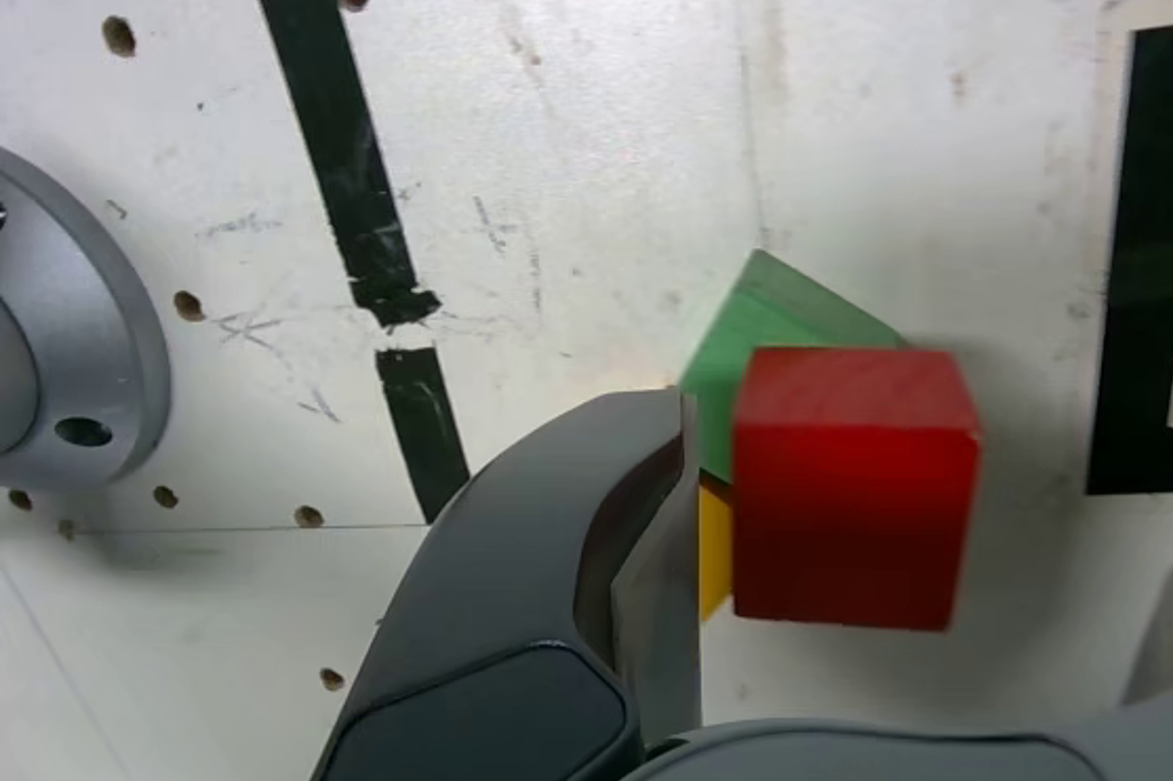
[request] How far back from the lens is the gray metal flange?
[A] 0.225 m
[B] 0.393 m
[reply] [A]
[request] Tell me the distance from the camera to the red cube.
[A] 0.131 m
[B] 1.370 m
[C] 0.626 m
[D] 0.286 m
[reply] [A]
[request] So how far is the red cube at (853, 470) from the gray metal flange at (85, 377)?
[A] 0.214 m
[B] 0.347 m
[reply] [A]
